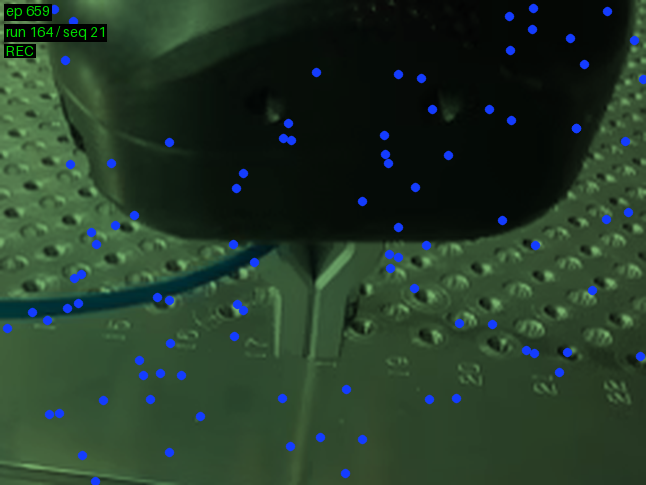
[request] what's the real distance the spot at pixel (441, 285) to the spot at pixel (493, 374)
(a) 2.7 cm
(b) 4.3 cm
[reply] b
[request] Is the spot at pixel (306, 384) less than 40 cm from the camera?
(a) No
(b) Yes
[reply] b
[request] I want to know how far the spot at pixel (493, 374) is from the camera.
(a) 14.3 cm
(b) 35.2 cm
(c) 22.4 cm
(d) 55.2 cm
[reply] c
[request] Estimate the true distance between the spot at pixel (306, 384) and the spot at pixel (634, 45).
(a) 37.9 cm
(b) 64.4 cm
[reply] a
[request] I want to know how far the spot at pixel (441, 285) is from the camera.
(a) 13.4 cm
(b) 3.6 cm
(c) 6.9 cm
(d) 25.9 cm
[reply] d
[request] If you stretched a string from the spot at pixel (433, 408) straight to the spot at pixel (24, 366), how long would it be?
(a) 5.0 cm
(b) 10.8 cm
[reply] b
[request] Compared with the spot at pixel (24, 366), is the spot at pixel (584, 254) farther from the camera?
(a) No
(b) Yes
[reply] b
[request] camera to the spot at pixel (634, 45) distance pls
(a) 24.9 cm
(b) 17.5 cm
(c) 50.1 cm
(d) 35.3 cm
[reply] c
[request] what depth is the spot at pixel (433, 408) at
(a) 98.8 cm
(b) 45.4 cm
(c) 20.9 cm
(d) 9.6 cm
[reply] c
